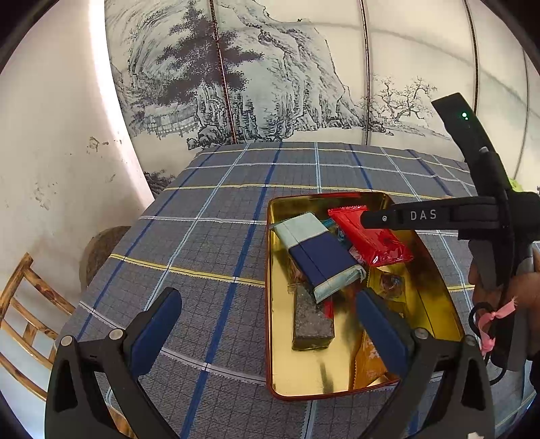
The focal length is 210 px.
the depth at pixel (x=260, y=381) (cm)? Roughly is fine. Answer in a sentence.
Pixel (x=260, y=381) appears at a camera distance of 15 centimetres.
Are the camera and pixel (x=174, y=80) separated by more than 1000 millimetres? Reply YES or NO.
NO.
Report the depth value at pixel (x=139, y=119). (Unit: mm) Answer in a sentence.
The distance between the lens and pixel (x=139, y=119) is 657 millimetres.
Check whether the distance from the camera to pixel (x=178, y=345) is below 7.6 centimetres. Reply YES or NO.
NO.
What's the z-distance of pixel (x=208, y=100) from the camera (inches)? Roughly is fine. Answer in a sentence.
The z-distance from the camera to pixel (x=208, y=100) is 24 inches.
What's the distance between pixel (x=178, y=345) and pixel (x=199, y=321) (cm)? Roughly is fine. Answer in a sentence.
Going straight from pixel (x=178, y=345) to pixel (x=199, y=321) covers 4 centimetres.
